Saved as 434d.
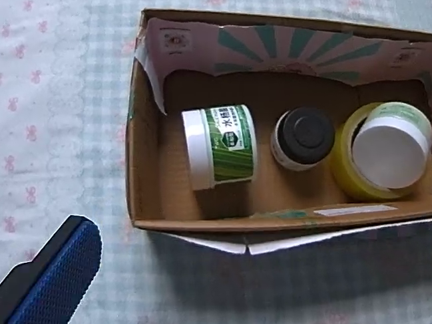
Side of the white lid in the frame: right.
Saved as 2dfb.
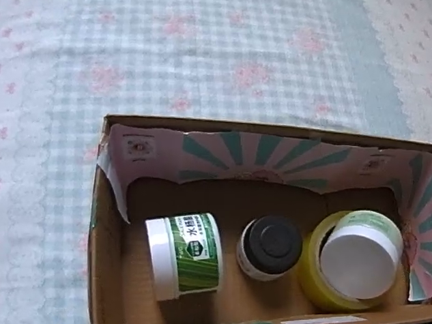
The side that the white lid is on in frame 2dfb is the right.
